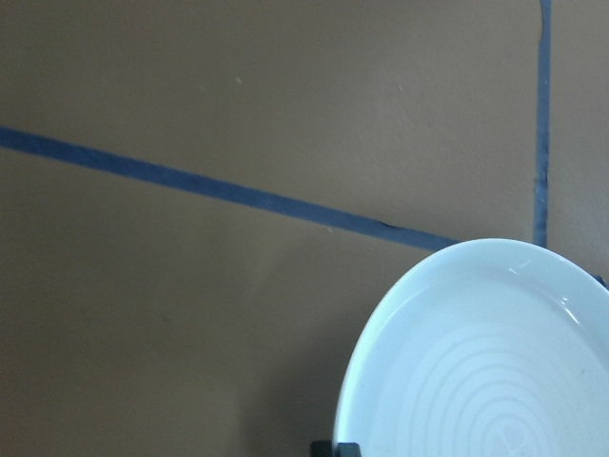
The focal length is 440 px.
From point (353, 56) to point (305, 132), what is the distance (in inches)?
2.36

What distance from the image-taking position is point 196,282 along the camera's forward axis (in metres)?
0.21

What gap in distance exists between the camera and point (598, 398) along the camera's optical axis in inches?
8.65

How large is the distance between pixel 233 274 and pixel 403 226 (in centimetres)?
10.0

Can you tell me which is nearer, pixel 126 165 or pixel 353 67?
pixel 126 165

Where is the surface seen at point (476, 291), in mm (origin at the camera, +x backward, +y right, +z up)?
(-208, 81, -29)

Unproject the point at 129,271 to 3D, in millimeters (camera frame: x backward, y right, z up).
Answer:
(-207, -82, -19)

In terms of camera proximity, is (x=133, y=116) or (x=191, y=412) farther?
(x=133, y=116)

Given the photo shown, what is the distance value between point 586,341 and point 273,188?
0.585ft

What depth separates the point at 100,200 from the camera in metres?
0.21

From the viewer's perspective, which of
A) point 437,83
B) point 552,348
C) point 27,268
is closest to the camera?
point 27,268

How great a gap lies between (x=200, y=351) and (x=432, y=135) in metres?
0.18

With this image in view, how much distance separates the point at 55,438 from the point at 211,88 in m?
0.18

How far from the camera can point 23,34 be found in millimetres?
216

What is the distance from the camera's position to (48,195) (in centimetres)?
20.5

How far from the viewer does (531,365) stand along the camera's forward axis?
0.21 m

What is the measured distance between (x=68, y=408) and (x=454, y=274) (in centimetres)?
17.9

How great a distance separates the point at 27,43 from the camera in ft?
0.71

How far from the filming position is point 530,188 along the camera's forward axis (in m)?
0.28

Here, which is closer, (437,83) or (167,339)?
(167,339)

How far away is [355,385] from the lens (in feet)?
0.60

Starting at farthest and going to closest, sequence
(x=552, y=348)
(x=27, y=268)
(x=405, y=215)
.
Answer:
1. (x=405, y=215)
2. (x=552, y=348)
3. (x=27, y=268)

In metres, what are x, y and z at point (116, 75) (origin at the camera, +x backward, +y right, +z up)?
(-0.226, -0.096, 0.079)
